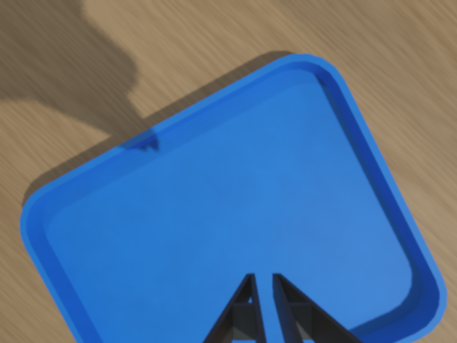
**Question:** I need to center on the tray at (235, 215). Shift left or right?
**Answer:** left

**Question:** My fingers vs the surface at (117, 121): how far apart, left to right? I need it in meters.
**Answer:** left 0.126 m

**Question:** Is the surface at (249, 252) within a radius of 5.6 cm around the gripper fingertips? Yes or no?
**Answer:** no

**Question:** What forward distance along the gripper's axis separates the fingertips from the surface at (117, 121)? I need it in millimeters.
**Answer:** 137 mm

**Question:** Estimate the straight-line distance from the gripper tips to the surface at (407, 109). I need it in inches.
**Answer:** 8.6 in

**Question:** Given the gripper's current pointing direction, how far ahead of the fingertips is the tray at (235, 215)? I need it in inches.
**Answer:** 5.2 in

